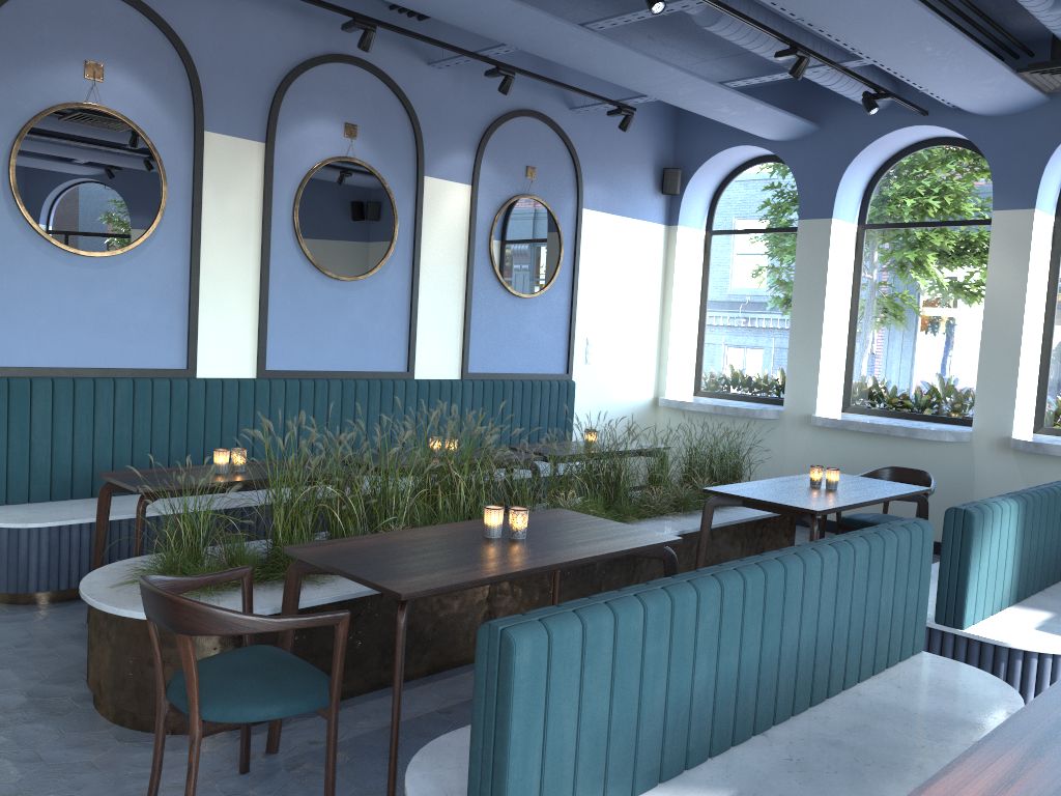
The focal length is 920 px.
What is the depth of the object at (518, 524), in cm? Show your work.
Edge pixels: (519, 506), (518, 539)
True size ~ 13.0 cm
Size in the image = sqrt((519 - 518)**2 + (539 - 506)**2) = 33 px
Depth = focal length * true size / size in the image = 920 * 13.0 / 33 = 362.4 cm
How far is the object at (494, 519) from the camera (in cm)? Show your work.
Edge pixels: (494, 505), (494, 538)
True size ~ 13.1 cm
Size in the image = 538 - 505 = 33 px
Depth = focal length * true size / size in the image = 920 * 13.1 / 33 = 365.2 cm
